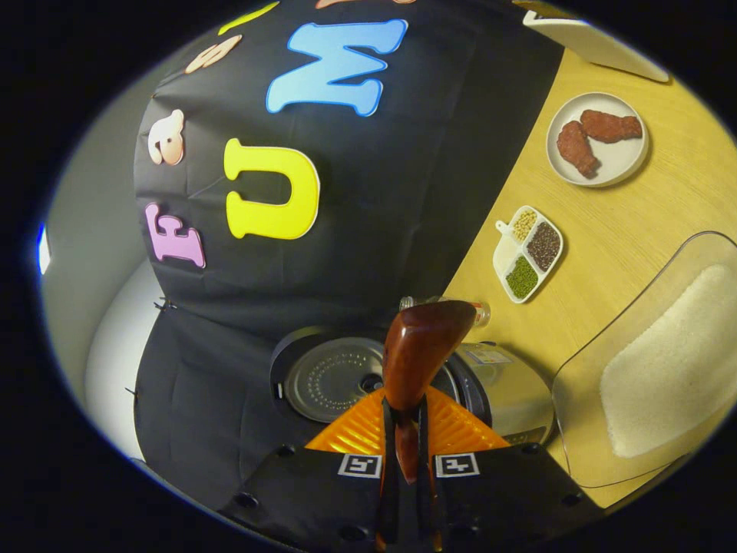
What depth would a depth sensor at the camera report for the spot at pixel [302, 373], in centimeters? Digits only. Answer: 34.6
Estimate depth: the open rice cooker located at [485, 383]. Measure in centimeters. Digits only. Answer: 22.5
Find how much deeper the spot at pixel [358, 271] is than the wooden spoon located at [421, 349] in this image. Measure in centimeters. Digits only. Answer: 69.7
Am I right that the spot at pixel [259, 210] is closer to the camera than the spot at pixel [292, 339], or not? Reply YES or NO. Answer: NO
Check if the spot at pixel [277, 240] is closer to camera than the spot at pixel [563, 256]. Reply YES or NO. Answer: NO
